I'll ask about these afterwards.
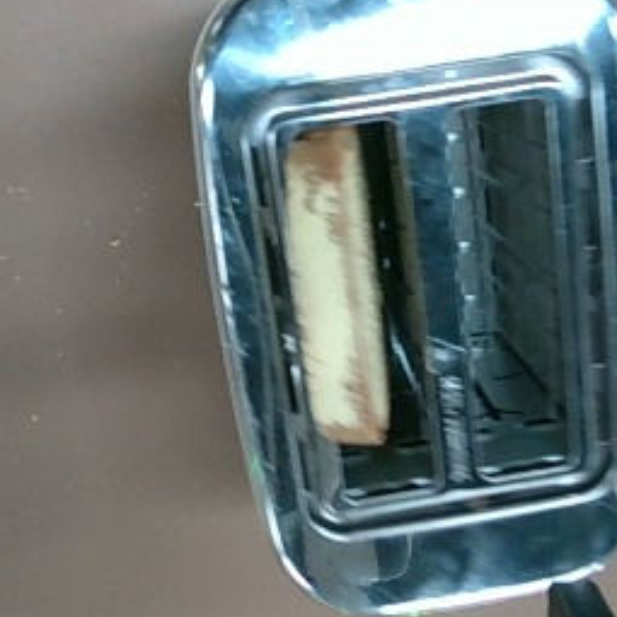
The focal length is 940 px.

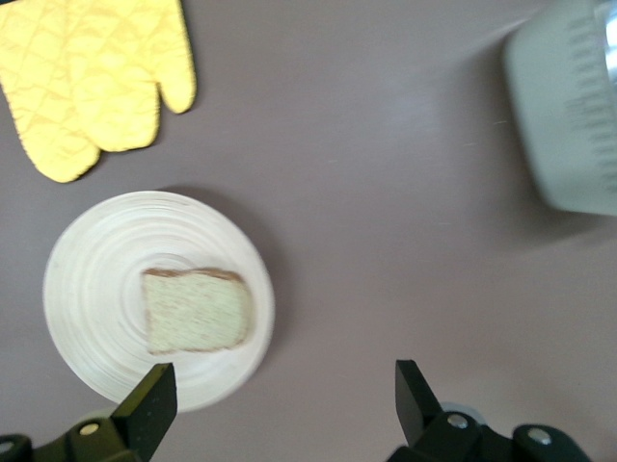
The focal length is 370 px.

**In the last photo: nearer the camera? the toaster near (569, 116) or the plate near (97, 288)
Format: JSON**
{"answer": "toaster"}

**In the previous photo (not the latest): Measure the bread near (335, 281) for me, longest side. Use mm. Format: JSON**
{"answer_mm": 112}

